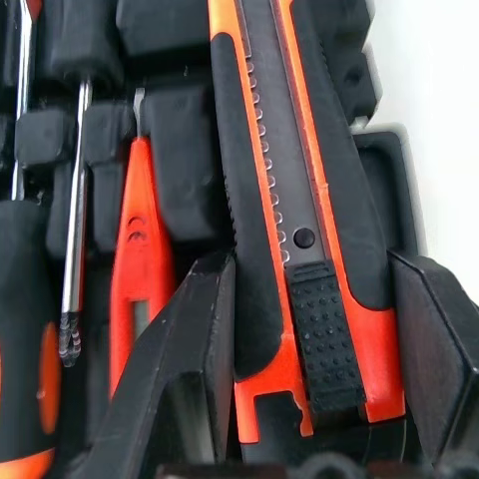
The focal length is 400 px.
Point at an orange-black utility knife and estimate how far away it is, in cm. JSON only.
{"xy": [314, 339], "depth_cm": 8.9}
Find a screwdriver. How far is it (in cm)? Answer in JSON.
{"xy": [144, 283], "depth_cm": 10.9}
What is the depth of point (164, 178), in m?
0.116
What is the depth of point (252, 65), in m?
0.117
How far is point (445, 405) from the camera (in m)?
0.067
